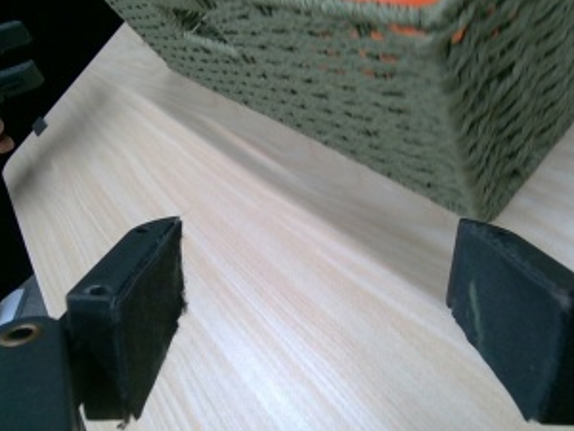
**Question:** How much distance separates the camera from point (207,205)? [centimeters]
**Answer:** 31.4 cm.

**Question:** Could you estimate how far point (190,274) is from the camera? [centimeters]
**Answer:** 28.9 cm.

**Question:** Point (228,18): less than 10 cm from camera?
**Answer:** No.

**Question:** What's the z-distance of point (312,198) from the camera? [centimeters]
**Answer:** 26.3 cm.

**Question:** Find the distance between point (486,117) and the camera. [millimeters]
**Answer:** 154 mm.

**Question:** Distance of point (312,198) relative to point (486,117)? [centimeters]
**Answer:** 12.6 cm.

